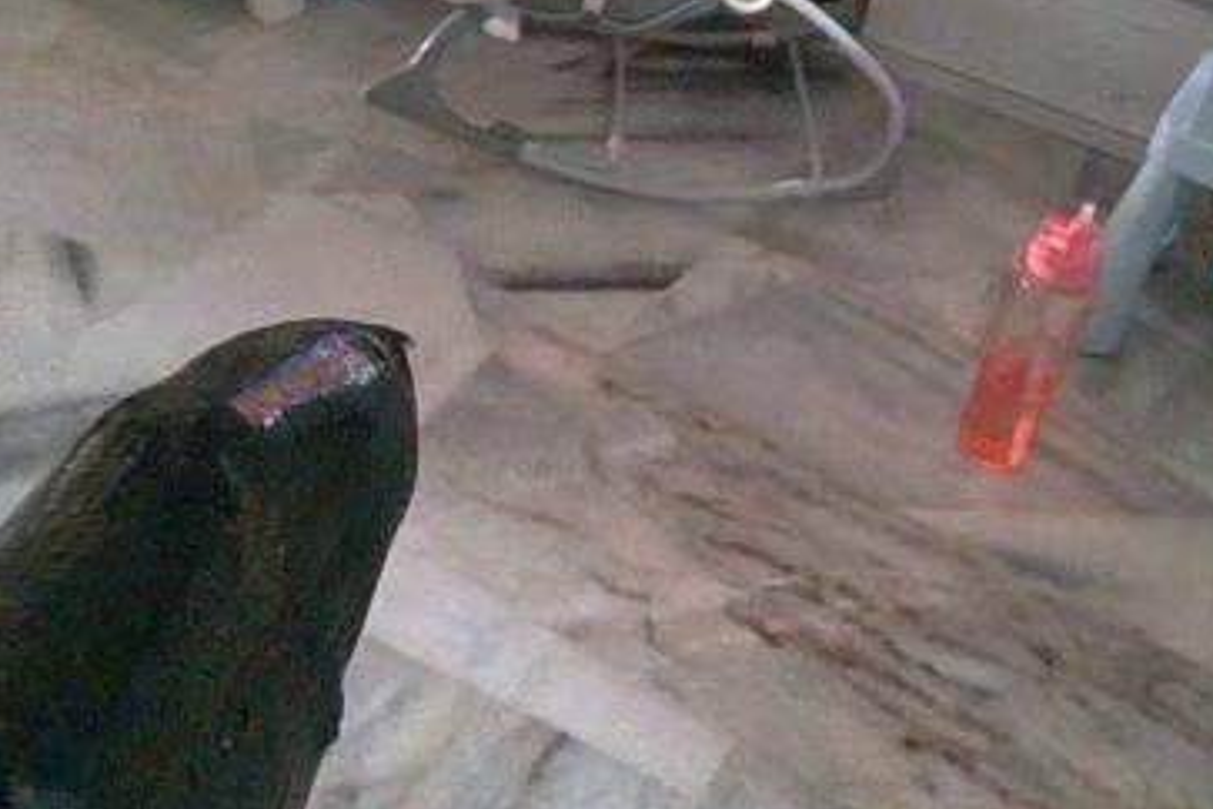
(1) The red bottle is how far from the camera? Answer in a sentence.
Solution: It's about 4.1 ft away.
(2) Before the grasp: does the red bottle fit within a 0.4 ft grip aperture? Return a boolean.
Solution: true
